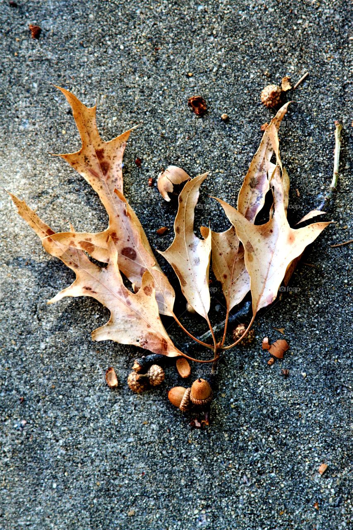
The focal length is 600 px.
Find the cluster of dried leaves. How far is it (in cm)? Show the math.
Position in the image: (185, 252)
Edge pixels: (42, 242), (326, 225)
Size in the image = sqrt((326 - 42)^2 + (242 - 225)^2) = 285 px
Physical size ≈ 15.9 cm
Distance = focal length * physical size / size in the image = 600 * 15.9 / 285 = 33.5 cm
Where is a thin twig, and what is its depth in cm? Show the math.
Position in the image: (335, 167)
Edge pixels: (322, 209), (339, 121)
Size in the image = sqrt((339 - 322)^2 + (209 - 121)^2) = 90 px
Physical size ≈ 5.2 cm
Distance = focal length * physical size / size in the image = 600 * 5.2 / 90 = 34.7 cm
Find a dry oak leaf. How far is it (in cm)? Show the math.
Position in the image: (115, 204)
Edge pixels: (64, 88), (161, 312)
Size in the image = sqrt((161 - 64)^2 + (312 - 88)^2) = 244 px
Physical size ≈ 13.9 cm
Distance = focal length * physical size / size in the image = 600 * 13.9 / 244 = 34.2 cm
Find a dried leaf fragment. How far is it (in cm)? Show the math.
Position in the image: (190, 251)
Edge pixels: (186, 184), (196, 312)
Size in the image = sqrt((196 - 186)^2 + (312 - 184)^2) = 128 px
Physical size ≈ 7.2 cm
Distance = focal length * physical size / size in the image = 600 * 7.2 / 128 = 33.8 cm
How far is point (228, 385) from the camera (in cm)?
34.0
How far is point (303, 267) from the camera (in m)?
0.350
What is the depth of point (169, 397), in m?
0.337
